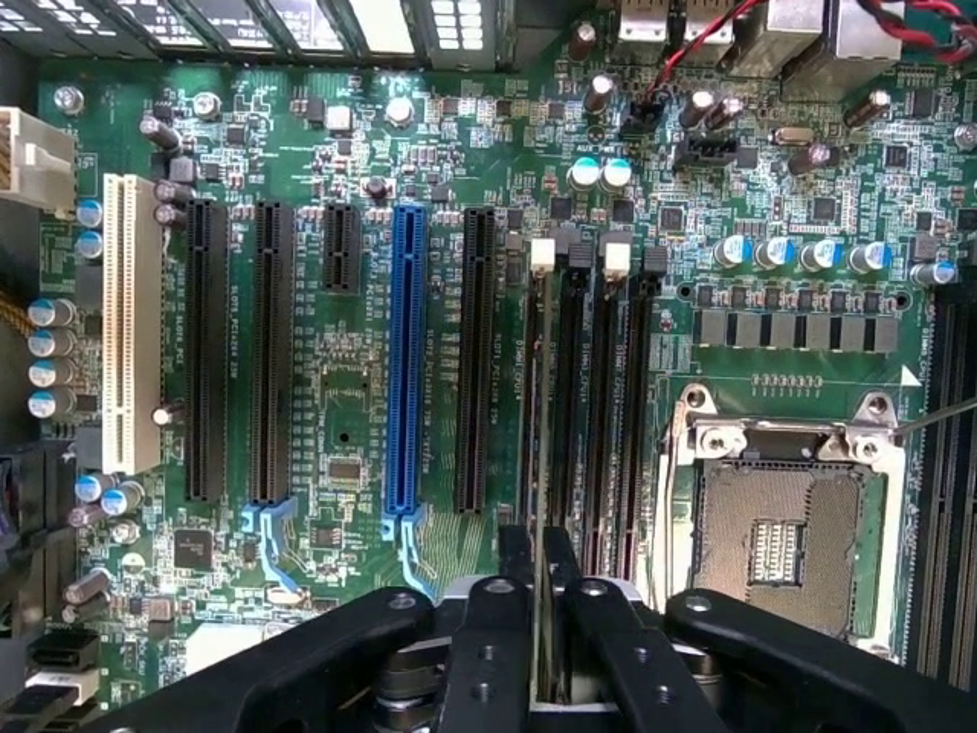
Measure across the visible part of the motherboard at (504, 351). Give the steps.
Actual size ~ 27.3 cm
Edges: (32, 379), (931, 327)
Size in pixels = sqrt((931 - 32)**2 + (379 - 327)**2) = 901 px
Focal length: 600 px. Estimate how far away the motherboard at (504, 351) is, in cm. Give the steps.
Distance = focal length * actual size / size in pixels = 600 * 27.3 / 901 = 18.2 cm
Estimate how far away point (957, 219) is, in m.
0.181
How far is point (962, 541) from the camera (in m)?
0.183
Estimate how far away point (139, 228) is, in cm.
17.0
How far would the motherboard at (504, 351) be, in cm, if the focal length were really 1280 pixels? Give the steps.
Distance = focal length * actual size / size in pixels = 1280 * 27.3 / 901 = 38.8 cm
